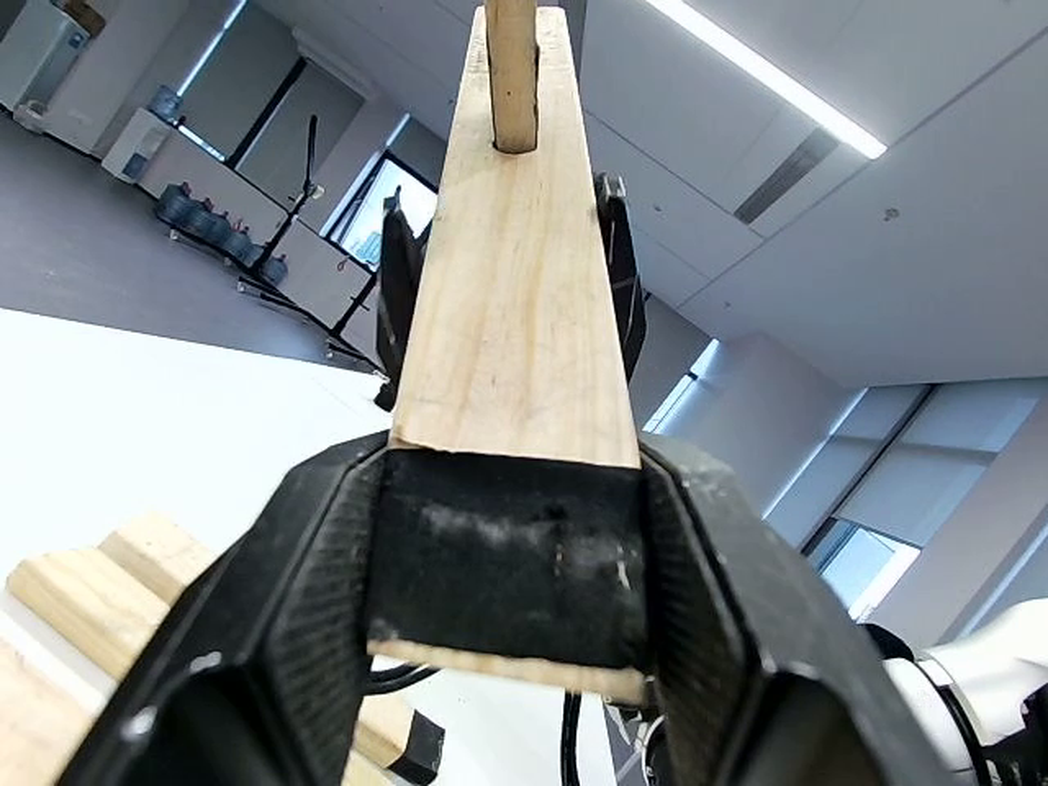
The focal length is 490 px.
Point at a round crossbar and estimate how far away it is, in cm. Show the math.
Position in the image: (511, 74)
Endpoints: (490, 78), (536, 76)
Apparent span = sqrt((536 - 490)**2 + (78 - 76)**2) = 46 px
Physical span ~ 1.2 cm
Distance = focal length * physical span / apparent span = 490 * 1.2 / 46 = 12.8 cm
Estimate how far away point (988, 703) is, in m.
0.255
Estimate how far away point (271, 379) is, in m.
0.783
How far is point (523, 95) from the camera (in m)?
0.134
